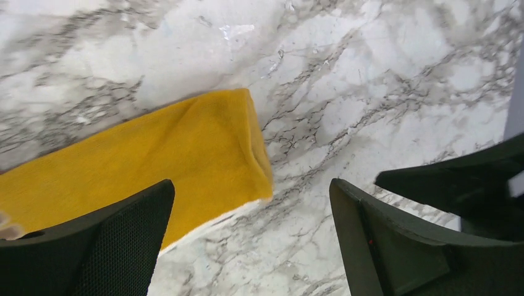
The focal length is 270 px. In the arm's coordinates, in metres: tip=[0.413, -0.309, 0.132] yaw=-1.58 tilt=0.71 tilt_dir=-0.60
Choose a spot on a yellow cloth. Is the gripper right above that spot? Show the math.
Yellow cloth: pixel (191, 144)
Going straight down, the gripper lands at: (204, 140)
Error right in the picture ≈ -0.011 m
Error up in the picture ≈ -0.003 m
Picture right, in the arm's axes = (cos(yaw), sin(yaw)) = (cos(-1.58), sin(-1.58)) = (-0.009, -1.000)
Picture up, in the arm's axes = (-sin(yaw), cos(yaw)) = (1.000, -0.009)
Move = error right × picture right + error up × picture up = -0.011 × (-0.009, -1.000) + (-0.003) × (1.000, -0.009) = (-0.003, 0.011) m
Goal = tip + move = (0.413, -0.309) + (-0.003, 0.011) = (0.410, -0.298) m
Distance to move = √((-0.003)² + 0.011²) = 0.011 m
Lined up (within 0.02 m)? 0.011 < 0.02, so yes
